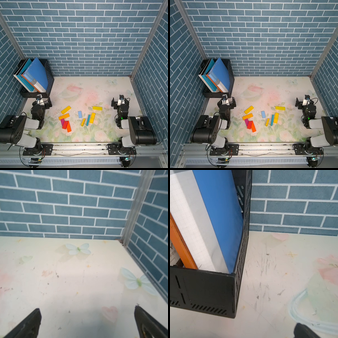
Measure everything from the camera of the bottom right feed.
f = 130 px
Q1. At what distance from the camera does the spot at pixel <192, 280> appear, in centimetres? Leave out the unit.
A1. 18.6

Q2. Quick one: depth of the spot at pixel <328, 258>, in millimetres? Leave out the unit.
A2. 370

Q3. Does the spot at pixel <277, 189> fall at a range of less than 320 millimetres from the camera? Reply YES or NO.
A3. NO.

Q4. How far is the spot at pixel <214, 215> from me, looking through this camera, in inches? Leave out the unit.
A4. 8.3

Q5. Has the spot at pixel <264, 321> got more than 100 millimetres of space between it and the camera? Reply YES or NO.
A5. YES.

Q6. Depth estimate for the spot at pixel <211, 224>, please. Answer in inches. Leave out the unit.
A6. 7.8

